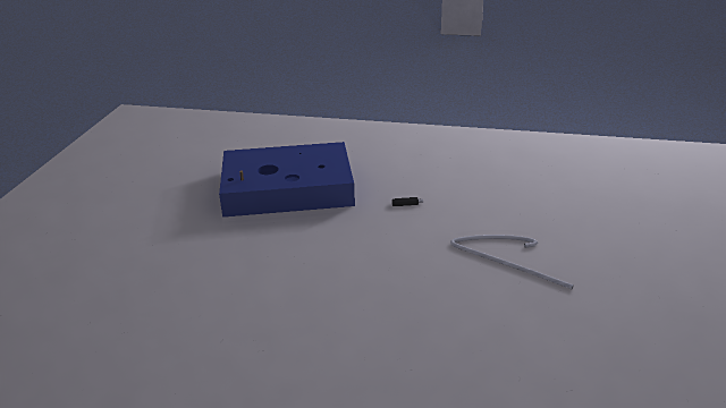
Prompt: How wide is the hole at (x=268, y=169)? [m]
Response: 0.030

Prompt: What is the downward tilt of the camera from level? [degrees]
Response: 31

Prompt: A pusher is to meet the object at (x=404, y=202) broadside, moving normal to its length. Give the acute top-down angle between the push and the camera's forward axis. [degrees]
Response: 6

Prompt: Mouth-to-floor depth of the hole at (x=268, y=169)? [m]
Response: 0.013

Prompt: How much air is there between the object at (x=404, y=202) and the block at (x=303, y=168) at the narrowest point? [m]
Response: 0.052

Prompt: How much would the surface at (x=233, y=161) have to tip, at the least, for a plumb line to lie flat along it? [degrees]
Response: 90

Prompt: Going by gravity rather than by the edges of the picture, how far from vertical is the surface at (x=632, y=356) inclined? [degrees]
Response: 90

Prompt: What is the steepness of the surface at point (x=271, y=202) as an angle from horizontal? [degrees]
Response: 90

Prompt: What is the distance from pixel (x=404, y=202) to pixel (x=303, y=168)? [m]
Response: 0.153

